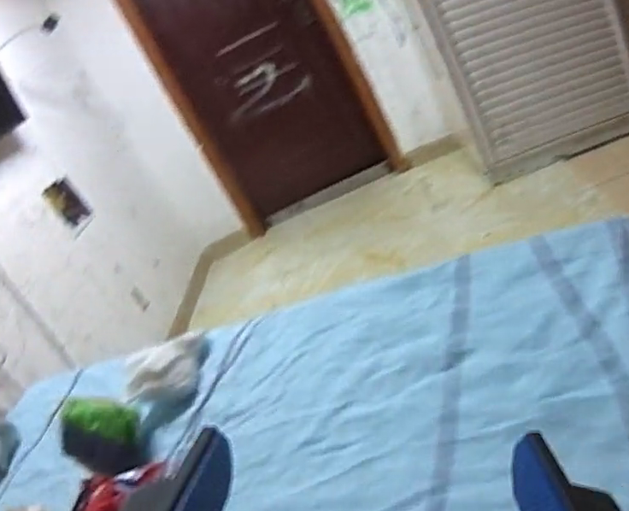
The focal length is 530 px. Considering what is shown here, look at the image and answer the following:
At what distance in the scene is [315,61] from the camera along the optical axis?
251.4 centimetres

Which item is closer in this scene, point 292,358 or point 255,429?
point 255,429

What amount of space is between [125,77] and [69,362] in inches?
61.28

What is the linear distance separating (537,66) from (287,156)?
4.412 ft

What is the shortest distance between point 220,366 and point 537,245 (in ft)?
0.71

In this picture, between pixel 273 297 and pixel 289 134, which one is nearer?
pixel 273 297

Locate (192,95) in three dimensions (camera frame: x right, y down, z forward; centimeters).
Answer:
(-62.7, -82.1, 255.8)

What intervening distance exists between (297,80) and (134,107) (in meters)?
0.84

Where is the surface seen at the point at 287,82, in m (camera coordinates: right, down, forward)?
(-0.147, -0.873, 2.558)

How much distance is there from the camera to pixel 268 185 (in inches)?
109.21

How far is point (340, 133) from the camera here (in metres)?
2.66

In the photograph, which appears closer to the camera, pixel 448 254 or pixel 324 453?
pixel 324 453

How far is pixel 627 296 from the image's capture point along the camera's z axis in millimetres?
218

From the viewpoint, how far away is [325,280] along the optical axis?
2.06 metres

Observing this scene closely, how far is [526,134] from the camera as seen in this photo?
1.96 meters

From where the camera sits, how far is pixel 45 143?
186.1 centimetres

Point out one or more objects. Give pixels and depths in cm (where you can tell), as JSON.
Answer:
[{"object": "cloth", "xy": [448, 375], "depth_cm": 23.7}, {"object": "red packet", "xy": [106, 499]}]

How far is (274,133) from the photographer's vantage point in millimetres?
2661
